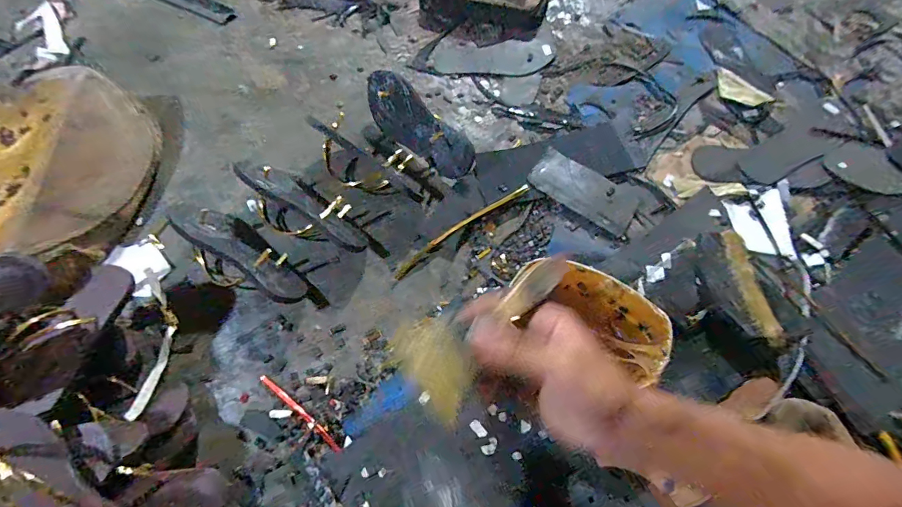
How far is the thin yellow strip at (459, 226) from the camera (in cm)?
67.7
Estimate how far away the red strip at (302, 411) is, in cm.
58.1
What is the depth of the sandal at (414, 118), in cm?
72.4
